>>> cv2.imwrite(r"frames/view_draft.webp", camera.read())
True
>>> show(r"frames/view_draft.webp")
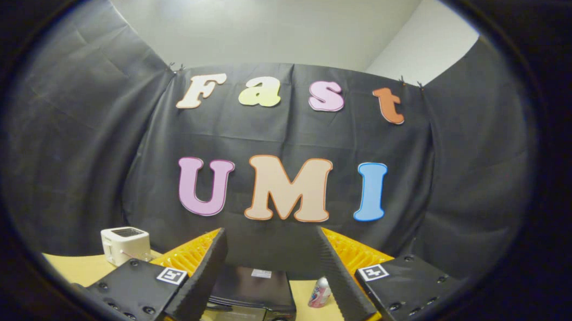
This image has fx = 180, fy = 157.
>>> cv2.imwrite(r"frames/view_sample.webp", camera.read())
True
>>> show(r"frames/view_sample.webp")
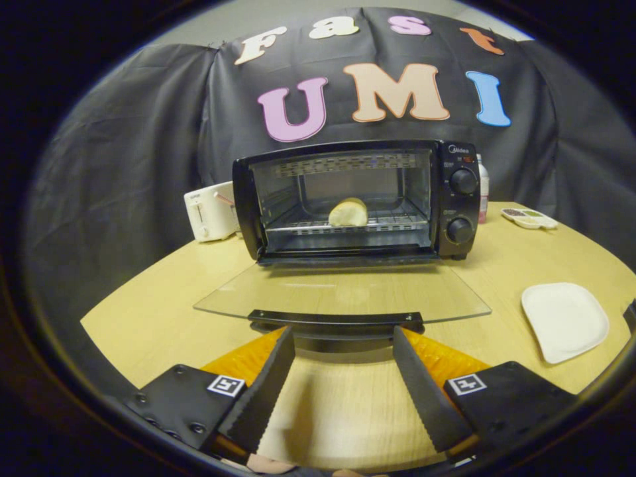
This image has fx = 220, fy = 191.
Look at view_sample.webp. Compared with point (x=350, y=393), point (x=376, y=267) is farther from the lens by eighteen centimetres.
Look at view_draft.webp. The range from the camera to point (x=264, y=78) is ninety-five centimetres.
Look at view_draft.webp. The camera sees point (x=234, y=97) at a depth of ninety centimetres.
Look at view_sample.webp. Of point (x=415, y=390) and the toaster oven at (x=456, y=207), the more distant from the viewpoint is the toaster oven at (x=456, y=207).
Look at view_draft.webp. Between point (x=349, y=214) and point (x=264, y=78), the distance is ninety-six centimetres.
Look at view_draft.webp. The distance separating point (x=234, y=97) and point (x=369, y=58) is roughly two hundred nineteen centimetres.
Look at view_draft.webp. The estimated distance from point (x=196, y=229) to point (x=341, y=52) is two hundred sixty-five centimetres.
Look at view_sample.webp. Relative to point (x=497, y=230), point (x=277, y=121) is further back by thirty-five centimetres.
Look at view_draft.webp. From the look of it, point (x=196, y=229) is sixty-seven centimetres from the camera.
